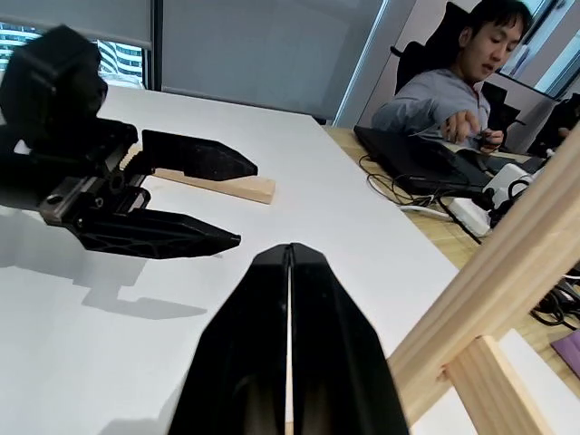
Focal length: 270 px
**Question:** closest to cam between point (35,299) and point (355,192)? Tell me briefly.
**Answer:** Comparing point (35,299) and point (355,192), the smaller distance from the camera belongs to point (35,299).

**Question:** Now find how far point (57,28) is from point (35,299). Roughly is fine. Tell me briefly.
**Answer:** Measured in 3D, the distance from point (35,299) to point (57,28) is 0.19 meters.

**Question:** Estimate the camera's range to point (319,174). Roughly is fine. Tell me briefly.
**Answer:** From where the picture was taken, point (319,174) is about 0.50 meters away.

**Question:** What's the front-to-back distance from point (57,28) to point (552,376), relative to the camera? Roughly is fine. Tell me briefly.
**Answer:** The front-to-back separation from point (57,28) back to point (552,376) is 0.17 meters.

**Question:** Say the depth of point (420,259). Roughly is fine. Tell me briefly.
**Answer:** Point (420,259) has a depth from the camera of 0.40 meters.

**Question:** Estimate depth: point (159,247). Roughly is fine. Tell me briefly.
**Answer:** From where the picture was taken, point (159,247) is about 0.16 meters away.

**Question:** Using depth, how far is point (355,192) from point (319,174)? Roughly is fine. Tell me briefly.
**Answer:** The actual distance between point (355,192) and point (319,174) is close to 0.07 meters.

